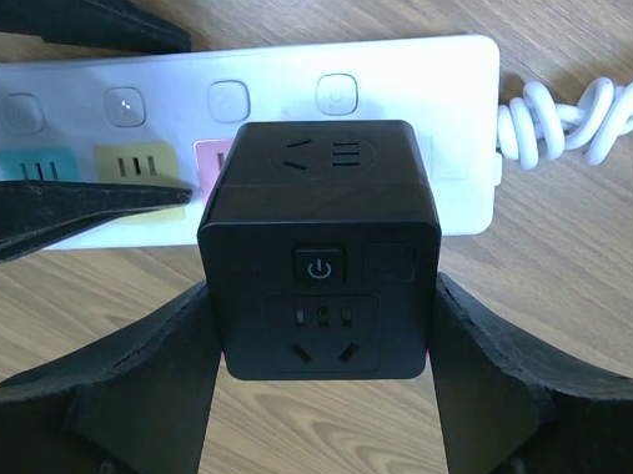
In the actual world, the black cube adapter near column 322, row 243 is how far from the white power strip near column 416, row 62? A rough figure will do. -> roughly 95 mm
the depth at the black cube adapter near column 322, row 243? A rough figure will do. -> roughly 119 mm
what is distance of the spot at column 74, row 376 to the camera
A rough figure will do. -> roughly 81 mm
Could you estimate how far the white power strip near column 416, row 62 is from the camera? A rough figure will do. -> roughly 177 mm
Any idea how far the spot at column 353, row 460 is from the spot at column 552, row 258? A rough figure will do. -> roughly 161 mm
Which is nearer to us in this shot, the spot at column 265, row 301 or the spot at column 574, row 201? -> the spot at column 265, row 301
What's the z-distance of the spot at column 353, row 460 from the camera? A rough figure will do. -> roughly 289 mm
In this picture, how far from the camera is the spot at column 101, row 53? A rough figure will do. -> roughly 213 mm
